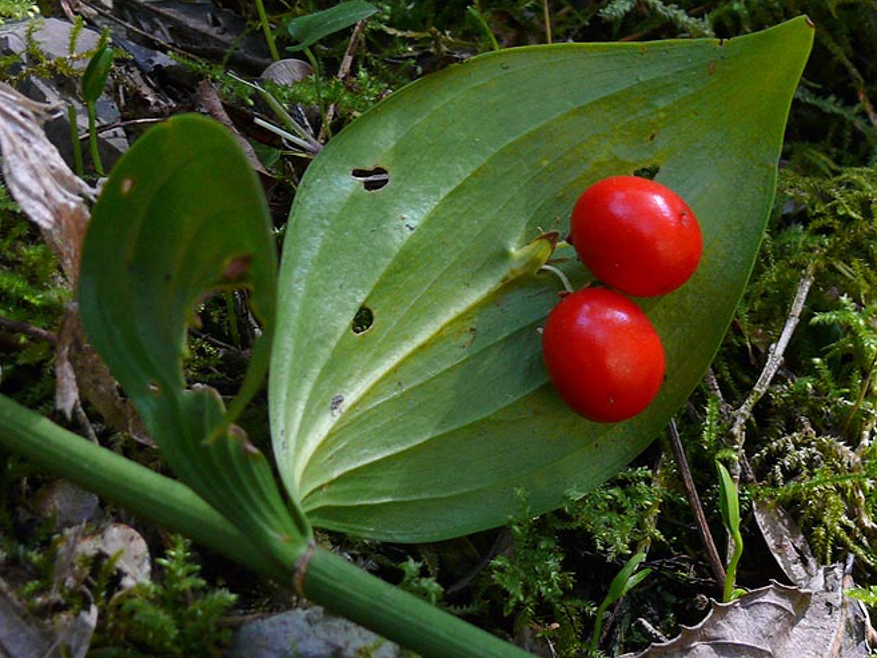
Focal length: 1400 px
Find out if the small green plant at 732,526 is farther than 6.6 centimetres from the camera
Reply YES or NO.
YES
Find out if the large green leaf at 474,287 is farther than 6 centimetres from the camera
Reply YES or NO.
YES
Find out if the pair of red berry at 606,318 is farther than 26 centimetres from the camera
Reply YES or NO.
NO
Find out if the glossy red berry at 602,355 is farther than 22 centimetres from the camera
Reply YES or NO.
NO
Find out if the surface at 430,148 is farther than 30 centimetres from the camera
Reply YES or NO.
NO
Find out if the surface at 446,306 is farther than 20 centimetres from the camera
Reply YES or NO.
NO
